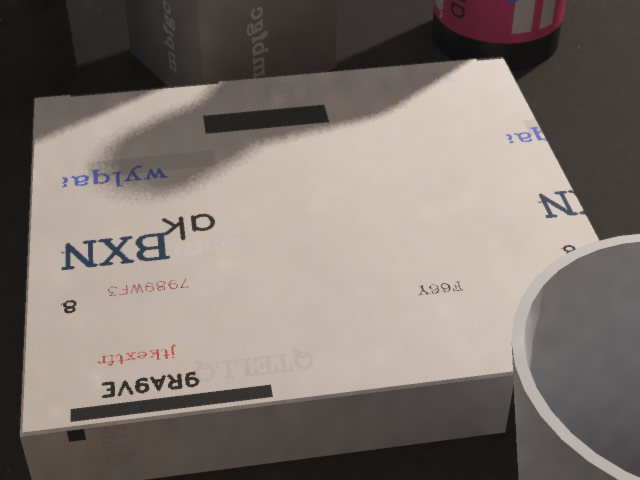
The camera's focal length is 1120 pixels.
Which object, point (458, 414) or point (123, 121), has more distance to the camera?

point (123, 121)

Tell me the distance between point (356, 307) and point (146, 179). Report lengths in m.

0.100 m

the depth at point (146, 179), in m?

0.411 m

Depth check: which is nearer the camera, point (437, 86) or point (299, 373)?

point (299, 373)

In this picture, how far from the camera is point (195, 469), in m?

0.347 m

